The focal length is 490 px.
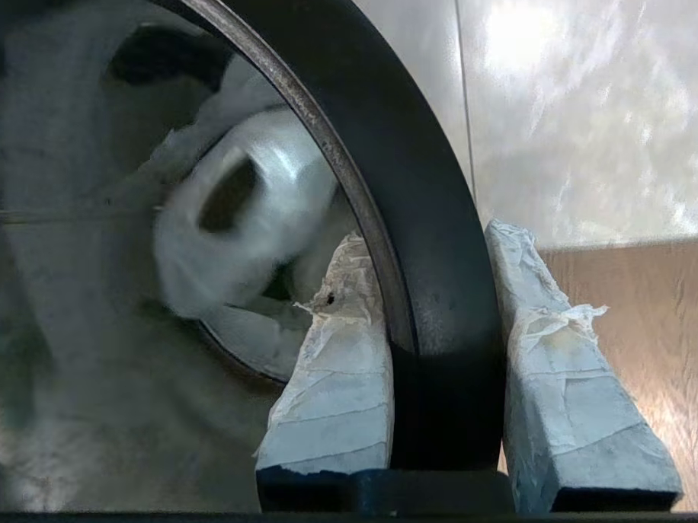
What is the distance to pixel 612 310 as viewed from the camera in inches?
25.38

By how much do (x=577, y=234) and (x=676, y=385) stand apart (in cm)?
24.3

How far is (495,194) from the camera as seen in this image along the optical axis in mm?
697

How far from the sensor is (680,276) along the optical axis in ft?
2.09

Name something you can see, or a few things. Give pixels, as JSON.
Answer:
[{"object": "trash bag", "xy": [241, 217]}]

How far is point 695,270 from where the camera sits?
63.4 cm

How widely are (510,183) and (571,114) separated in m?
0.14

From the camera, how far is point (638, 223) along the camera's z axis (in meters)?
0.66

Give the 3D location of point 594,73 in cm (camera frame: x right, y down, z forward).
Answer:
(36.9, -28.3, 70.1)

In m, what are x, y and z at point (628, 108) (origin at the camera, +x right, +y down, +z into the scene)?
(0.412, -0.226, 0.684)

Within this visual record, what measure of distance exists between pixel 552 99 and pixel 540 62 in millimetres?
62

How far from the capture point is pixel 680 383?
618mm

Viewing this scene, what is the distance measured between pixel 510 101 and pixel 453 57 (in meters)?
0.11

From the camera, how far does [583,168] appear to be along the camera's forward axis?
0.68 meters

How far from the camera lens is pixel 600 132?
686mm
